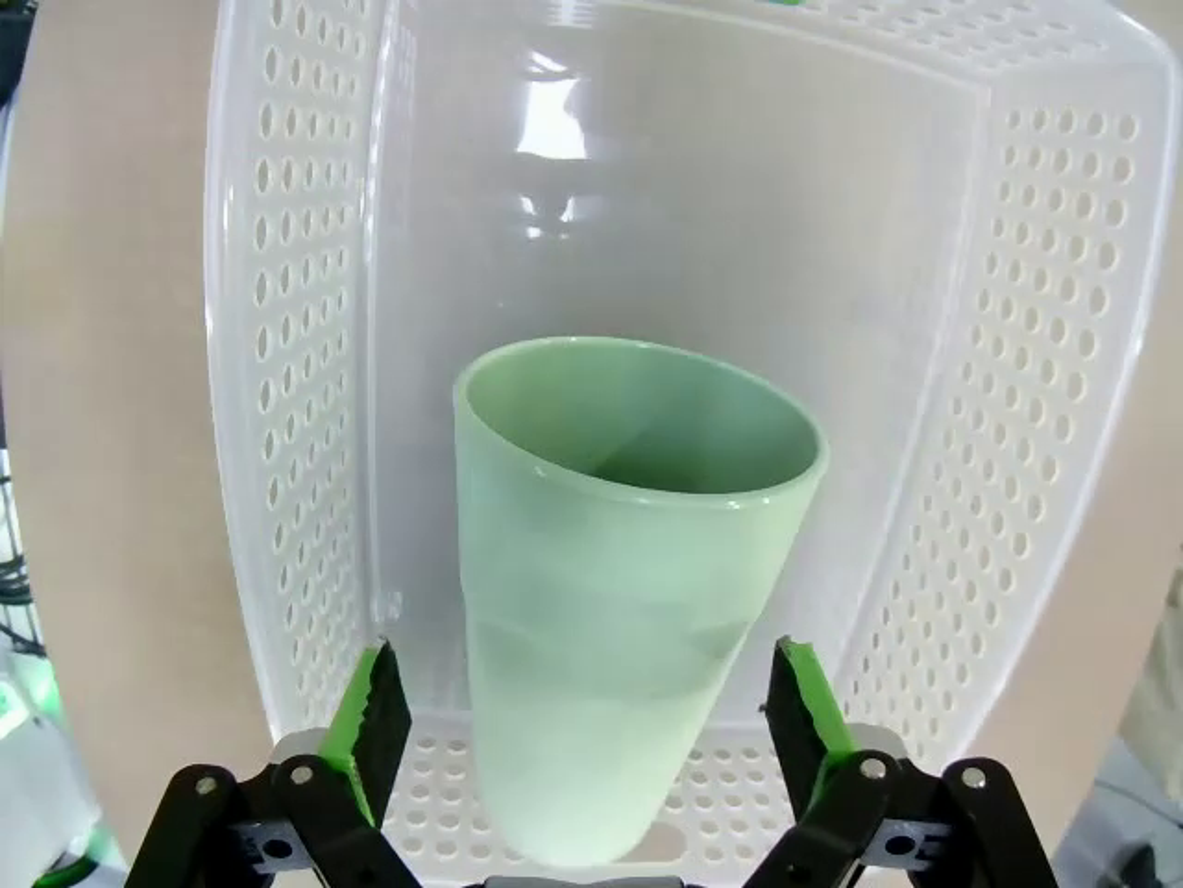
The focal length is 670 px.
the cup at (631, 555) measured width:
0.07 m
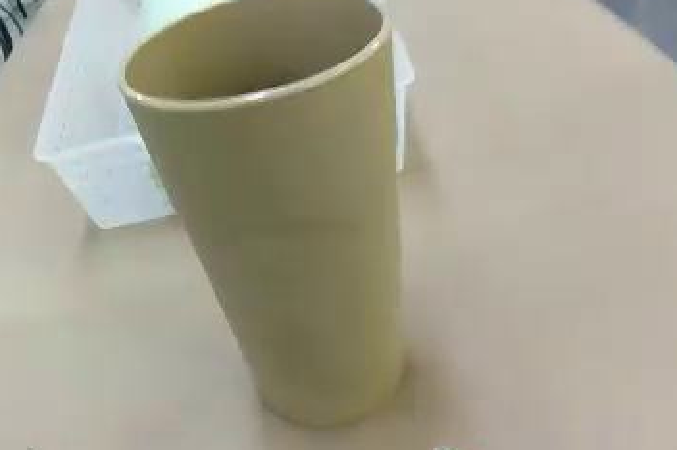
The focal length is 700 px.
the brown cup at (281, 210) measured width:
0.07 m
